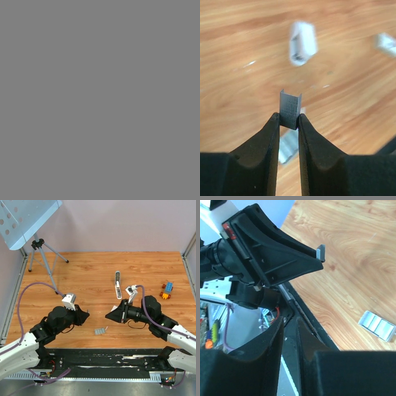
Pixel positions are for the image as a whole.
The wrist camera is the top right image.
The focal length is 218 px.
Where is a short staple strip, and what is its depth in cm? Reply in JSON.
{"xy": [290, 104], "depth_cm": 13.5}
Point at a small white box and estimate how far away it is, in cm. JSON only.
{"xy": [302, 42], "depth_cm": 30.5}
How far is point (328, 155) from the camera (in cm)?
7.9
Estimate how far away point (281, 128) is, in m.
0.30
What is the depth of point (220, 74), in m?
0.28
